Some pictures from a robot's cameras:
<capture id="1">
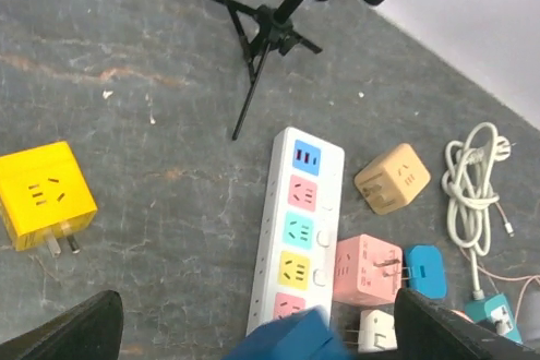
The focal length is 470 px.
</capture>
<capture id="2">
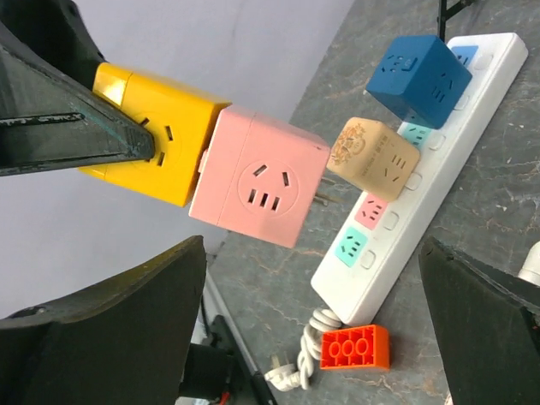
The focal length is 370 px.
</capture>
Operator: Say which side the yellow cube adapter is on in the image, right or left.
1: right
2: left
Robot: 1
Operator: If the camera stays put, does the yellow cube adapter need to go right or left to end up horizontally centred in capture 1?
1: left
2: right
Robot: 2
